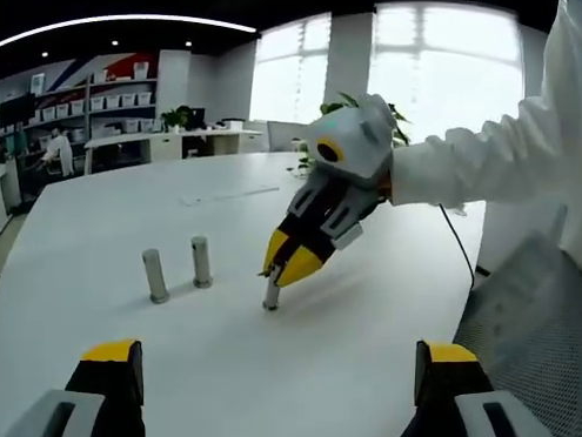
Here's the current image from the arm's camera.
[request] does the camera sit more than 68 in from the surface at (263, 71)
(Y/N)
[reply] Y
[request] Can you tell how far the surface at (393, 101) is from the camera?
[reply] 234.4 cm
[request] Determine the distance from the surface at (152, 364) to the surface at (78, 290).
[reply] 17.2 cm
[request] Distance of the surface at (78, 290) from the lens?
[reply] 23.3 cm
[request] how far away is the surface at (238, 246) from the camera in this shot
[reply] 40.5 cm
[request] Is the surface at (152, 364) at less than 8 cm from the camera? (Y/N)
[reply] N
